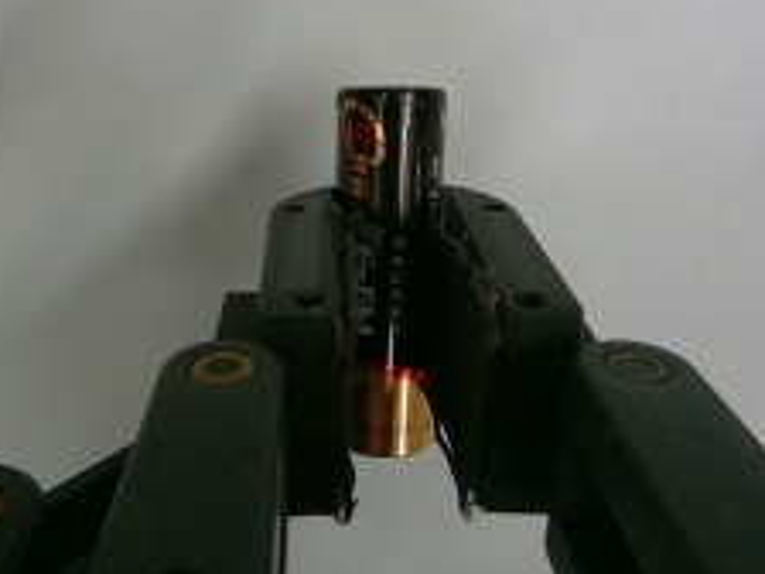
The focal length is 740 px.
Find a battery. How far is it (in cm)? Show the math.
Pixel: (391, 117)
Edges: (378, 456), (393, 87)
Apparent size = sqrt((393 - 378)^2 + (456 - 87)^2) = 369 px
Actual size: about 4.4 cm
Distance from the camera = focal length * actual size / apparent size = 740 * 4.4 / 369 = 8.8 cm
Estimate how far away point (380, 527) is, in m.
0.15
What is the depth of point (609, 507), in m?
0.07
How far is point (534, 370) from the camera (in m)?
0.07
